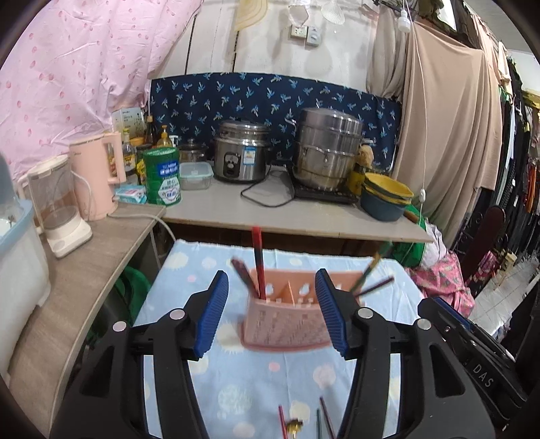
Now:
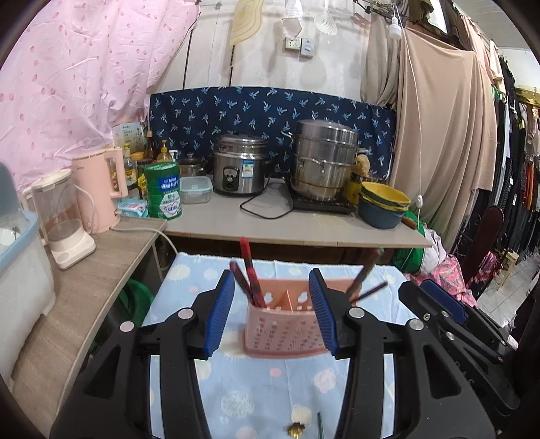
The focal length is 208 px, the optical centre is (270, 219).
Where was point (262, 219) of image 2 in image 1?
[262, 207]
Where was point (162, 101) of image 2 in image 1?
[163, 87]
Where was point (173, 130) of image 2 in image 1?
[174, 115]
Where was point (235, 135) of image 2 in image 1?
[237, 121]
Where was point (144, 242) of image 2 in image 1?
[141, 230]
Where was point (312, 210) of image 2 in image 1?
[314, 199]
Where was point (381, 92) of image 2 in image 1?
[387, 83]
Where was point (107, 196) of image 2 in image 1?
[105, 182]
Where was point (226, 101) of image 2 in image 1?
[228, 86]
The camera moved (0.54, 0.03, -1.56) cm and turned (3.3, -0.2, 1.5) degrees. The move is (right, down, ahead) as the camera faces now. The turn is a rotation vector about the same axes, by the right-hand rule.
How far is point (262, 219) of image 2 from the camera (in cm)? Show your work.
In image 1: (262, 207)
Lens distortion: small
With the camera's turn undone = (262, 207) rotated by (-3.3, 0.2, -1.5) degrees = (263, 219)
Parallax in x = 263 - 262 = 1 px, too small to triangulate
Depth by eye ≈ 74.9 cm
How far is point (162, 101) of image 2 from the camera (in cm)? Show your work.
In image 1: (163, 87)
Lens distortion: too large to triangulate
Depth by eye ≈ 92.8 cm
